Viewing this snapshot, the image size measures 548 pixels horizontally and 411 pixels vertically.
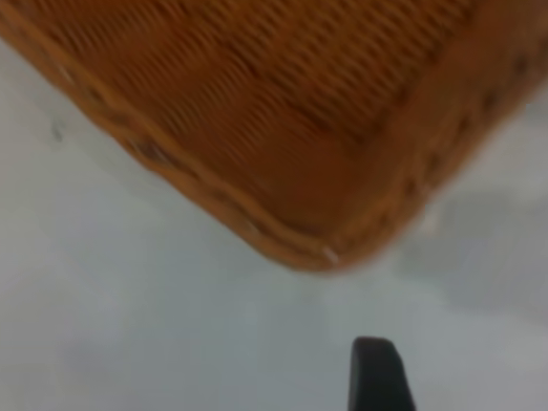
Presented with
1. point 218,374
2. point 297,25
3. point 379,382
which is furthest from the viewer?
point 218,374

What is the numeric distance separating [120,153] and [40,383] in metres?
0.15

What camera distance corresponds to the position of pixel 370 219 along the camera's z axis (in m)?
0.21

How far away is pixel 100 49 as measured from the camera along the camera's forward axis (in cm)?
26.0

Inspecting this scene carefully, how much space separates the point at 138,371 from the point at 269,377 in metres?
0.07

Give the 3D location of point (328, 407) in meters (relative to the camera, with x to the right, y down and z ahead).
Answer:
(0.027, 0.102, 0.321)

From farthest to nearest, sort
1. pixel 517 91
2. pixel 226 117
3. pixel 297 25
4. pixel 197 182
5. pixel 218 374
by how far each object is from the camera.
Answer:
pixel 218 374, pixel 297 25, pixel 226 117, pixel 197 182, pixel 517 91

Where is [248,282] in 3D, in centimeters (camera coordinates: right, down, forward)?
(-1.3, 4.0, 32.6)

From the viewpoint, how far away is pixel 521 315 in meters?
0.29

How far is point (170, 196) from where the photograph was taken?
33.0cm

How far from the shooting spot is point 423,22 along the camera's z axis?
0.29 metres

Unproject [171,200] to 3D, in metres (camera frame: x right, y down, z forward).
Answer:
(-0.053, -0.002, 0.330)

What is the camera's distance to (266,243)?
0.22m

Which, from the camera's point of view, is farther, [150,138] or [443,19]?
[443,19]

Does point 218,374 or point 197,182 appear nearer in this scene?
point 197,182

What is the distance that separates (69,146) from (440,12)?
19.6 centimetres

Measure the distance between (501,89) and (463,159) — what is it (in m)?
0.02

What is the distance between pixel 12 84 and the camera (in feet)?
1.13

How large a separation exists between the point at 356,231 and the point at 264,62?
0.12 m

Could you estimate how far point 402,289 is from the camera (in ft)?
1.00

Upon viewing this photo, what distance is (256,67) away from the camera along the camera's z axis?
1.003 ft
